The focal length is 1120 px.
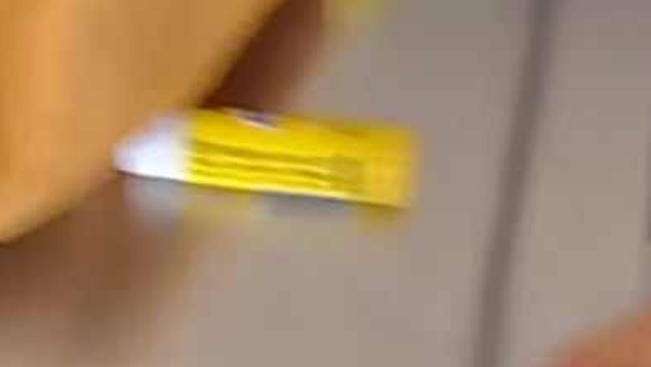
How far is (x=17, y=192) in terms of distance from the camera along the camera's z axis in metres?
0.317

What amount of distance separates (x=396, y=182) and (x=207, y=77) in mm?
80

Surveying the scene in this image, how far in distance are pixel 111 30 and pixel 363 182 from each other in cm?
12.6

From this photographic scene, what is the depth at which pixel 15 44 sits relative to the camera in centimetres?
30.7

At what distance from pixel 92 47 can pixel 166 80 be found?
1.78 inches

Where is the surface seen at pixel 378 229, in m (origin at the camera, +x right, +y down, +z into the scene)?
(0.020, 0.018, 0.439)

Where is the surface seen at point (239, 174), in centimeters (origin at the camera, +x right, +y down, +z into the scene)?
(-3.2, -0.3, 41.6)

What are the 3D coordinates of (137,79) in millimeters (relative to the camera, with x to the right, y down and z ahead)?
(-58, -32, 345)

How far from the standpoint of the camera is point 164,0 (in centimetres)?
34.5

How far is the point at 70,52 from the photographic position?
1.043 feet

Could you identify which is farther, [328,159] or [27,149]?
[328,159]

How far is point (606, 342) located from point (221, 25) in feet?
0.621

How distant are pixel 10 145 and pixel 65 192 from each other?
2.8 centimetres

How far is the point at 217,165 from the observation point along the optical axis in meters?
0.416

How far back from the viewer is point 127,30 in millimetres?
333

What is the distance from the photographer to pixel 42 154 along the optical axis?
0.319m

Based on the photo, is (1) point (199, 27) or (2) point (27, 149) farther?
(1) point (199, 27)

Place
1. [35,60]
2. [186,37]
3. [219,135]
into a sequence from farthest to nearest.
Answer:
[219,135] > [186,37] > [35,60]

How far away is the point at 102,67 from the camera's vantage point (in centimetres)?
32.8

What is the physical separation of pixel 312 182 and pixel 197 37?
2.94 inches

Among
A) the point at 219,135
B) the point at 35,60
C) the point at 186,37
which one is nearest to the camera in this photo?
the point at 35,60

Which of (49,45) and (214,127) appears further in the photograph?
(214,127)

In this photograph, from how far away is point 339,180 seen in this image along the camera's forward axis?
16.32 inches
